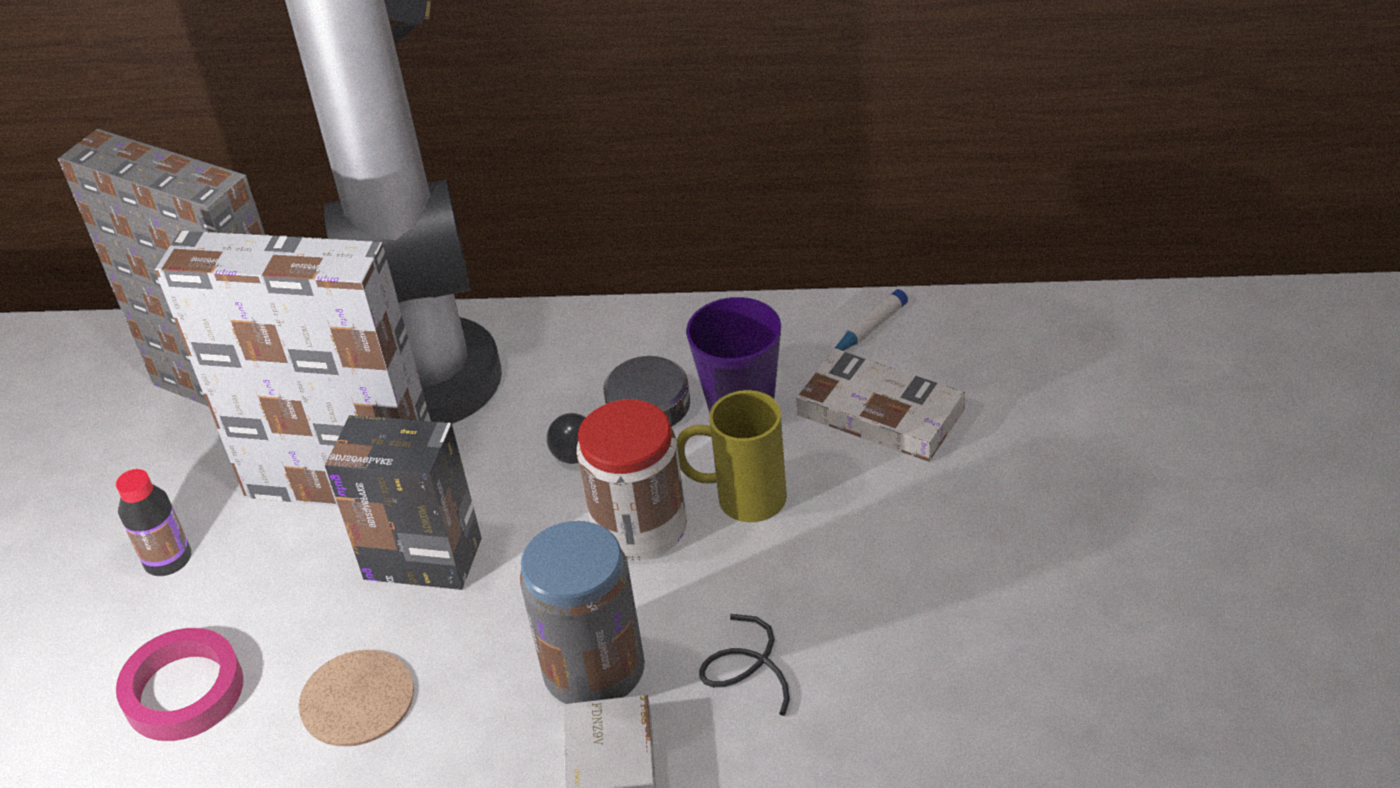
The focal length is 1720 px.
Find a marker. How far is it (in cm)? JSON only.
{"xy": [873, 320], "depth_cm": 177.2}
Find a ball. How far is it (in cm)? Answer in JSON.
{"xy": [564, 437], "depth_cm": 164.9}
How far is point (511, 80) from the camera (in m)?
1.983
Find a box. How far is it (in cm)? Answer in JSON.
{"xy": [881, 404], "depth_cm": 166.9}
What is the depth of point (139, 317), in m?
1.737
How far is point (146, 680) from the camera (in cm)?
152.9
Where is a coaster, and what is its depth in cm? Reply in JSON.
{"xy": [356, 698], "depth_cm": 149.4}
